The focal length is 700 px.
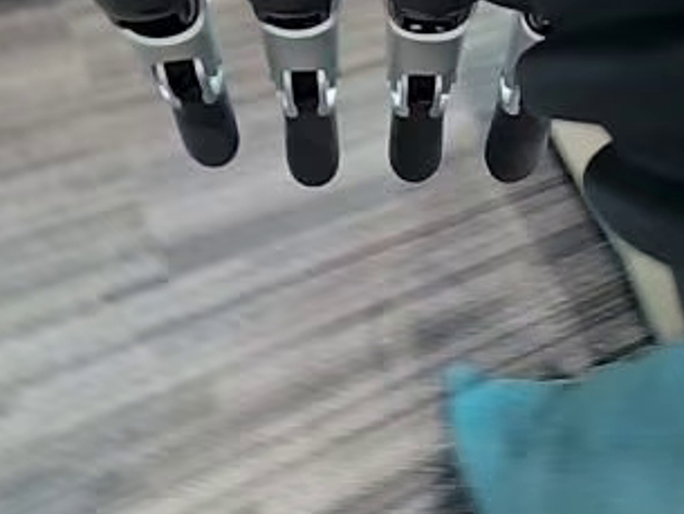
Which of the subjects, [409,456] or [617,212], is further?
[409,456]

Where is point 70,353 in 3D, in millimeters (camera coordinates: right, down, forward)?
(-220, 80, 593)

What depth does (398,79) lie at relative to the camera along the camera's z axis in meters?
0.168

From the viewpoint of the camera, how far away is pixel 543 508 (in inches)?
20.03

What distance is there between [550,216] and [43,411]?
49.3 centimetres

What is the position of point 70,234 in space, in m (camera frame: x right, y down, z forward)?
(-0.233, -0.018, 0.631)

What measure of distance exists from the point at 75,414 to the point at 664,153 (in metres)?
0.582

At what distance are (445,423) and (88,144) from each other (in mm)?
408

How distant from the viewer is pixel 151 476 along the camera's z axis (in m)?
0.564

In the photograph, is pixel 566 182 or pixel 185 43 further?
pixel 566 182

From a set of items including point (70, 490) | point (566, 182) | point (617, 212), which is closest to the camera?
point (617, 212)

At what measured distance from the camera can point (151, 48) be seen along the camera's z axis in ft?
0.459

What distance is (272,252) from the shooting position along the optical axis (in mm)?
651

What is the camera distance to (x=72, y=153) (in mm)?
660

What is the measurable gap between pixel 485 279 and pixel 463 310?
1.61 inches

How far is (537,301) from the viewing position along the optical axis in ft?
2.173

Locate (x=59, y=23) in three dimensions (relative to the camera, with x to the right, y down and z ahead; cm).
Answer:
(-26.7, -22.1, 70.7)

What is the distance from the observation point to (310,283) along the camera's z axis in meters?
0.644

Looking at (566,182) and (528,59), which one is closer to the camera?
(528,59)

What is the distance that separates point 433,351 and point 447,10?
51.6 centimetres

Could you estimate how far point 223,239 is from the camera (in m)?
0.650

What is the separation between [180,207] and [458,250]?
26.3 cm

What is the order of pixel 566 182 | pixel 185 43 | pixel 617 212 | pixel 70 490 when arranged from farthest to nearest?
pixel 566 182 > pixel 70 490 > pixel 185 43 > pixel 617 212
